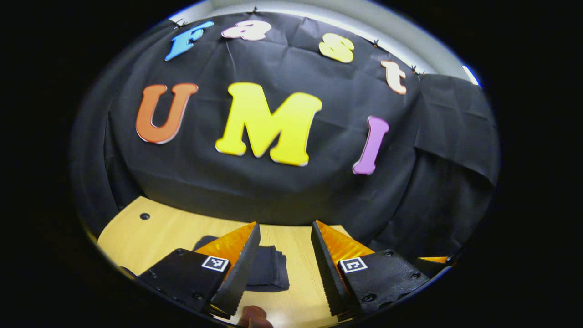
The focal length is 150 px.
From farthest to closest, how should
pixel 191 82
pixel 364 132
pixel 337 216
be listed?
1. pixel 337 216
2. pixel 364 132
3. pixel 191 82

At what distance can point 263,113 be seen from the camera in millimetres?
323

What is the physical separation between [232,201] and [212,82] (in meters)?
0.391

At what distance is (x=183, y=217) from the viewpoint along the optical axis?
15.15 inches

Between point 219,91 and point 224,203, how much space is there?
369 mm

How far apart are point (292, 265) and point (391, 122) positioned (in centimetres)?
69.9

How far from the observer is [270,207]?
458 mm

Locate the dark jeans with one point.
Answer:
(268,272)

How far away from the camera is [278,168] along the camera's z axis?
38.9 cm

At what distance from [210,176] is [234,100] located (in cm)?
23.9

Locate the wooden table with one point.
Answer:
(150, 232)

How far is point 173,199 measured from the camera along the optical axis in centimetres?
35.9

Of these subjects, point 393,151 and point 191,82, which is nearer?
point 191,82

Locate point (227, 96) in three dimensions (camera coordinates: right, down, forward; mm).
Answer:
(-151, -190, 288)

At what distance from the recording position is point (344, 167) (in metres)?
0.426

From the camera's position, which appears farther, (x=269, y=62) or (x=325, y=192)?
(x=325, y=192)

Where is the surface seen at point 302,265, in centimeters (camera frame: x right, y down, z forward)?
(4.5, 42.8, 43.7)

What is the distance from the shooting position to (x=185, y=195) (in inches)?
14.46

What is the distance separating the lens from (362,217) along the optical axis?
533 millimetres
